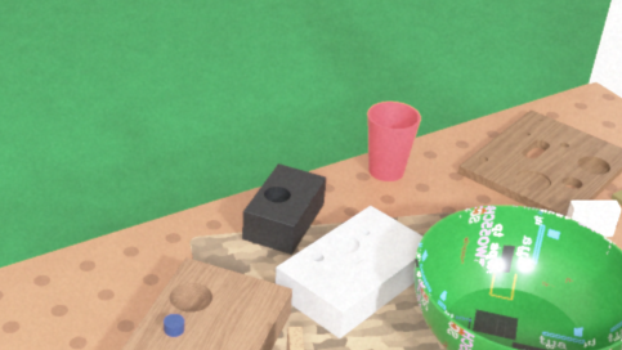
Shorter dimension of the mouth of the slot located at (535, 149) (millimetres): 22mm
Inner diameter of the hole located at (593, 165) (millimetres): 42mm
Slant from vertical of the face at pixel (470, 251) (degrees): 29°
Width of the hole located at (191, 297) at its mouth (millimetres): 46mm
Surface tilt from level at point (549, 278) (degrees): 49°
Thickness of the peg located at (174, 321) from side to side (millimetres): 21mm
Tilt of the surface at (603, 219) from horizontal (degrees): 90°
